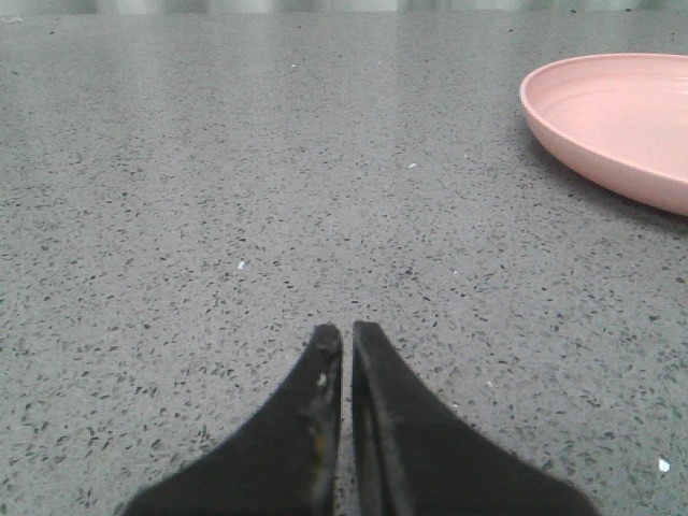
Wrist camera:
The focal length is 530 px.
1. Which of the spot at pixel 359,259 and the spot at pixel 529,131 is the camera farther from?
The spot at pixel 529,131, it's more distant.
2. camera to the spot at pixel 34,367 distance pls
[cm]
It's roughly 17.7 centimeters from the lens.
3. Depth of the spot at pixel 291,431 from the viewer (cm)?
I'd say 7.0 centimeters.
